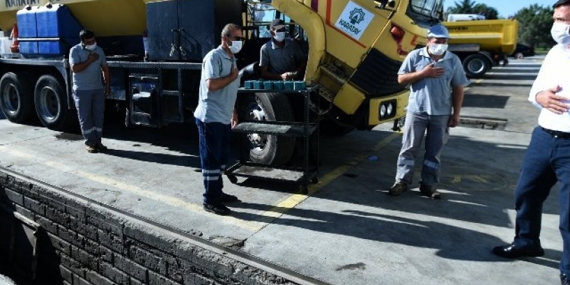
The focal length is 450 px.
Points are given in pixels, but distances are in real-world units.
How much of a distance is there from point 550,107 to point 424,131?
64.7 inches

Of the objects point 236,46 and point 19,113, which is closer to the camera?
point 236,46

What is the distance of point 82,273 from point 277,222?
227 cm

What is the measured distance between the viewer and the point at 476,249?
3.67 m

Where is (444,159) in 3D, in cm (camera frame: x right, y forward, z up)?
(206, 620, -21)

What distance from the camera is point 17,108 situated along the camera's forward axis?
8138mm

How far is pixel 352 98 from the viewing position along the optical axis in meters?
5.29

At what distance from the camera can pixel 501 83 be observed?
673 inches

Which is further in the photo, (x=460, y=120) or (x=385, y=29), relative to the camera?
(x=460, y=120)

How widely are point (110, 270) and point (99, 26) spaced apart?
467cm

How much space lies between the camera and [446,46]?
14.5 ft

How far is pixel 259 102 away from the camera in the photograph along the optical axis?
5.15 meters

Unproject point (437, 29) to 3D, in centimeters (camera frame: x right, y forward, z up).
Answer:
(143, 439, 108)

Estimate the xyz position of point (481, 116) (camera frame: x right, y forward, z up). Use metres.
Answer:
(3.83, 9.36, 0.54)

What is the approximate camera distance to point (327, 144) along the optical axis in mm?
7005

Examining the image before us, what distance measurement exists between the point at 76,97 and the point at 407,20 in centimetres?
456

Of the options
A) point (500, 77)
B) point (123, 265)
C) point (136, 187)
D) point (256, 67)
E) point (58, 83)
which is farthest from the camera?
point (500, 77)

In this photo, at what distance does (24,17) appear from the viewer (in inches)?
294

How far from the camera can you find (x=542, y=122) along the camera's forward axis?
10.3ft

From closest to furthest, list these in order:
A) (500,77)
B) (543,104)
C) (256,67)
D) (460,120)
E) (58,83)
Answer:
(543,104) → (256,67) → (58,83) → (460,120) → (500,77)

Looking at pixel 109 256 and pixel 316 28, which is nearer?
pixel 109 256

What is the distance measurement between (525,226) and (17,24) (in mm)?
8694

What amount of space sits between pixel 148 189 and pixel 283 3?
2578 mm
